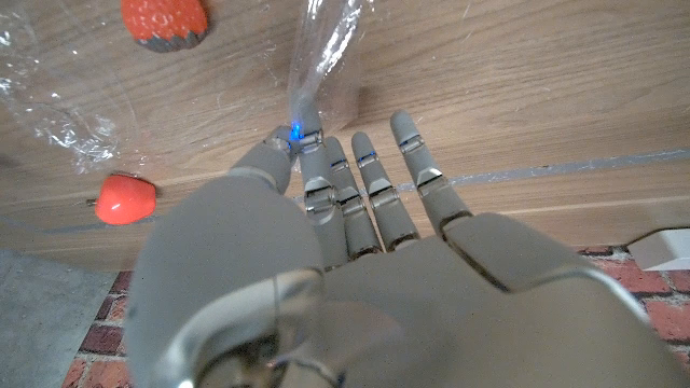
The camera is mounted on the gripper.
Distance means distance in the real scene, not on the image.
spatial distance pixel [162, 123] to pixel [92, 265] - 70.0 centimeters.
true distance pixel [270, 127] to pixel [82, 44] - 13.8 centimeters.
pixel [475, 115] z-depth - 21.6 centimeters.
camera range to pixel [92, 265] - 65.8 centimeters.
straight-line distance pixel [573, 169] to pixel [475, 115] - 15.9 centimeters.
pixel [573, 169] depth beyond pixel [270, 127] - 3.9 centimeters.
distant one of pixel [101, 51], pixel [162, 123] - Pixel [162, 123].
pixel [82, 44] z distance from camera - 17.4 centimeters.
